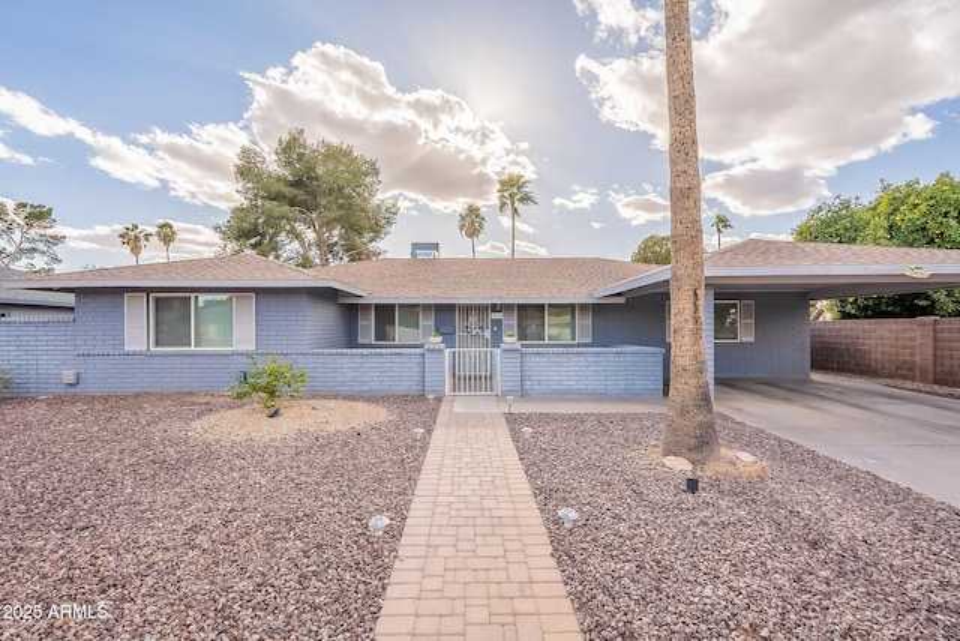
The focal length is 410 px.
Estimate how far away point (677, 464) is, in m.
4.703
